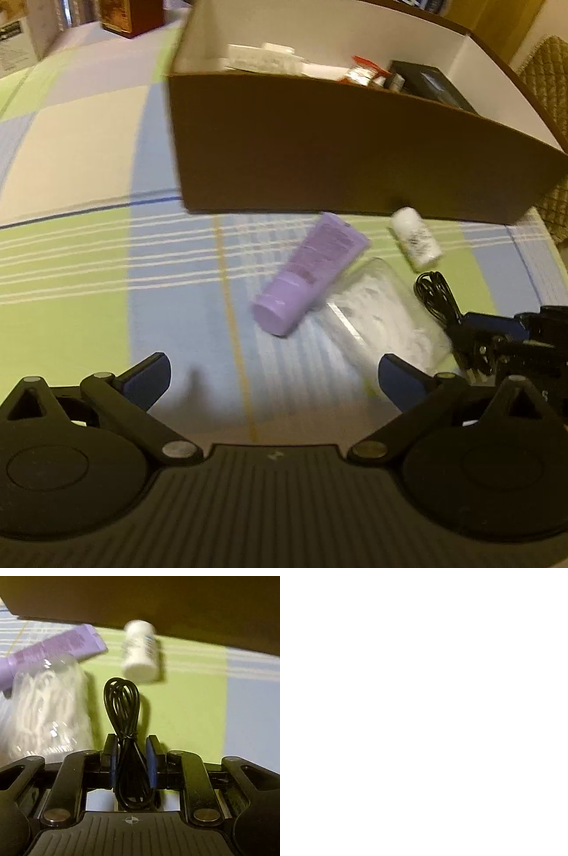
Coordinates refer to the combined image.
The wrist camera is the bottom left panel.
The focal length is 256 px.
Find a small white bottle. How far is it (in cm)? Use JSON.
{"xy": [140, 652], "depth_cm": 19.0}
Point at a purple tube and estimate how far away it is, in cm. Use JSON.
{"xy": [50, 654], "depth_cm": 21.7}
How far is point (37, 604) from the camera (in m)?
0.25
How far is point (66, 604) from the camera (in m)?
0.23
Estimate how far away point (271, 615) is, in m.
0.16
